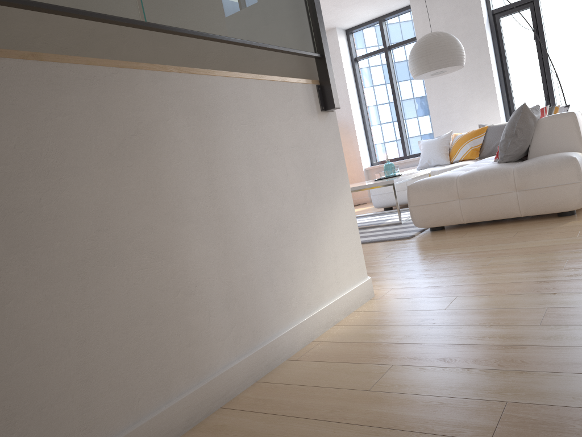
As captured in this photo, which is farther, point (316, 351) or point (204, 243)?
point (316, 351)

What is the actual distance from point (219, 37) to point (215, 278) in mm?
809

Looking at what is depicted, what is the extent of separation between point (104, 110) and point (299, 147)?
3.04 ft

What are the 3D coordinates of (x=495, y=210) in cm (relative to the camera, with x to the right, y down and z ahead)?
(151, -6, 373)

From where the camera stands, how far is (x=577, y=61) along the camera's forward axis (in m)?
7.05

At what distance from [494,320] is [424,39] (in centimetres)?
426

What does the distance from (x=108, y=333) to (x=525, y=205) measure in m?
3.19

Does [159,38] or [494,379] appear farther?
[159,38]

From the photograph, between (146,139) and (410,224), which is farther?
(410,224)

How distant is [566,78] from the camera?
282 inches

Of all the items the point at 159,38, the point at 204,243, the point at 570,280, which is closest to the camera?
the point at 204,243

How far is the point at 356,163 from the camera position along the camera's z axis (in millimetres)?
8688

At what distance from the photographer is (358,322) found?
2.10 m

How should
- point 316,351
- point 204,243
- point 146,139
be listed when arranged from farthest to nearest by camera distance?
point 316,351, point 204,243, point 146,139

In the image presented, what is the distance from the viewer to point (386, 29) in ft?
27.7

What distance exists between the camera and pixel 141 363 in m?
1.34

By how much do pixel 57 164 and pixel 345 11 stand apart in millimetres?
7318

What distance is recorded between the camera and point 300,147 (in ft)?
6.92

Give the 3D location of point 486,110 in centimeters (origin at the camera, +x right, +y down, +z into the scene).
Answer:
(287, -158, 738)

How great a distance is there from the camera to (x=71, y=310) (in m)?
1.20

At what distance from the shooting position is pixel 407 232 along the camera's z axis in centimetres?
424

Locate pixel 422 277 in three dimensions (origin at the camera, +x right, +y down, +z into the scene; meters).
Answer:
(0.69, 0.31, 2.64)

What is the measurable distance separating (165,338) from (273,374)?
462 millimetres
